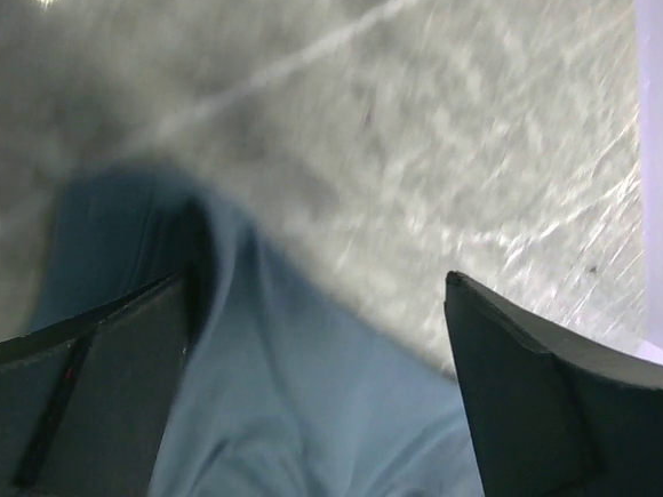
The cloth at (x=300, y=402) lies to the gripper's left.
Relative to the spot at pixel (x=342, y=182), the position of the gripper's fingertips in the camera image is lower.
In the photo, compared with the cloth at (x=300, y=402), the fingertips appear higher.
